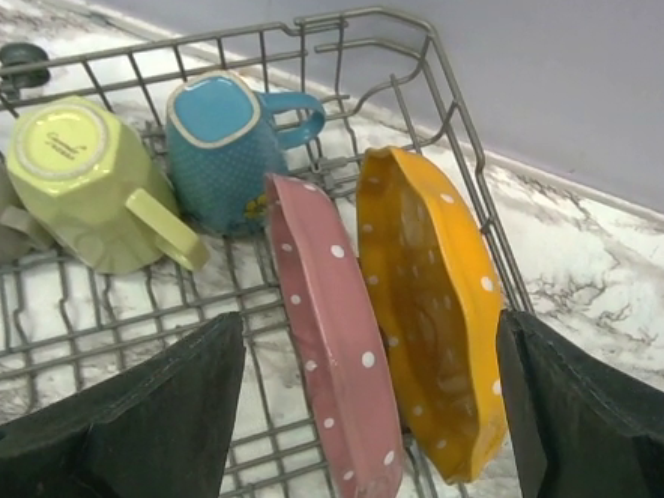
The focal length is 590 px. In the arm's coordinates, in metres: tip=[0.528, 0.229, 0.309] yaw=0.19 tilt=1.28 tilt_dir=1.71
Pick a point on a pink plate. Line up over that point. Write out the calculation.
Pink plate: pixel (337, 334)
Where the gripper would land: (347, 394)
Error right in the picture ~ -0.006 m
Error up in the picture ~ 0.023 m
Picture right, in the arm's axes = (cos(yaw), sin(yaw)) = (cos(0.19), sin(0.19)) = (0.982, 0.189)
Picture up, in the arm's axes = (-sin(yaw), cos(yaw)) = (-0.189, 0.982)
Move = error right * picture right + error up * picture up = -0.006 * (0.982, 0.189) + 0.023 * (-0.189, 0.982) = (-0.010, 0.021) m
Goal = tip + move = (0.528, 0.229) + (-0.010, 0.021) = (0.518, 0.250) m
Distance to move = sqrt((-0.010)**2 + 0.021**2) = 0.023 m
Lined up before moving (within 0.02 m)? 0.023 >= 0.02, so no
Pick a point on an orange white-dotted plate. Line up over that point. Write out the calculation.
Orange white-dotted plate: pixel (457, 282)
Where the gripper would land: (347, 394)
Error right in the picture ~ 0.045 m
Error up in the picture ~ 0.046 m
Picture right, in the arm's axes = (cos(yaw), sin(yaw)) = (cos(0.19), sin(0.19)) = (0.982, 0.189)
Picture up, in the arm's axes = (-sin(yaw), cos(yaw)) = (-0.189, 0.982)
Move = error right * picture right + error up * picture up = 0.045 * (0.982, 0.189) + 0.046 * (-0.189, 0.982) = (0.035, 0.054) m
Goal = tip + move = (0.528, 0.229) + (0.035, 0.054) = (0.563, 0.283) m
Distance to move = sqrt(0.035**2 + 0.054**2) = 0.064 m
Lined up before moving (within 0.02 m)? 0.064 >= 0.02, so no
